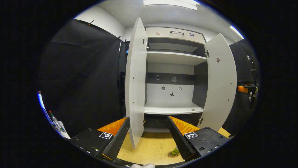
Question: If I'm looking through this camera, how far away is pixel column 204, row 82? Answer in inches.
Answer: Measured from the camera, pixel column 204, row 82 is 18.6 inches away.

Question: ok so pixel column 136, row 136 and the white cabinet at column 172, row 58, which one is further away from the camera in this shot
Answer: Comparing the white cabinet at column 172, row 58 and pixel column 136, row 136, the more distant object is the white cabinet at column 172, row 58.

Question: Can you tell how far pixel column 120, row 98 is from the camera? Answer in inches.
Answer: From the lens, pixel column 120, row 98 is about 42.0 inches away.

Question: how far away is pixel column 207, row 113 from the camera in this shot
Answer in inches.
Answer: Measured from the camera, pixel column 207, row 113 is 13.8 inches away.

